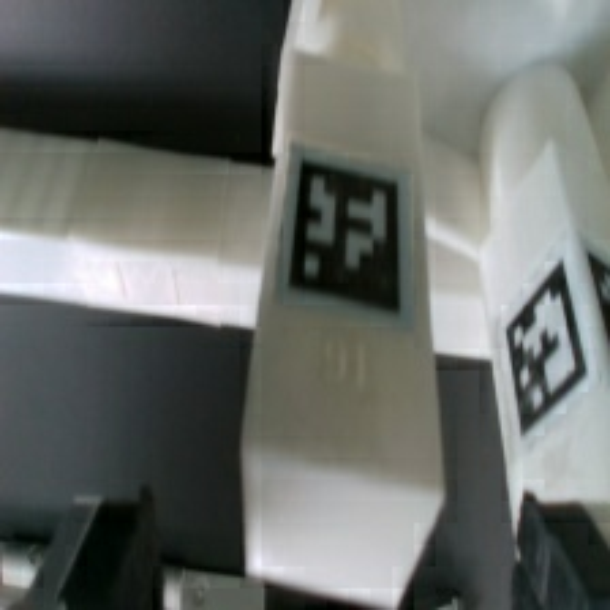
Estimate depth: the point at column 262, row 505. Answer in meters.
0.070 meters.
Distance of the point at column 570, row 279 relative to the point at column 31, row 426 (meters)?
0.301 meters.
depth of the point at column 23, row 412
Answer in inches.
10.6 inches.
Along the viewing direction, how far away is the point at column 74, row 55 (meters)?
0.150 meters.
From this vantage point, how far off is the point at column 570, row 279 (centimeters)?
10.8 centimeters.
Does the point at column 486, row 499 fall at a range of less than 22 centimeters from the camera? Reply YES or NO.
NO.
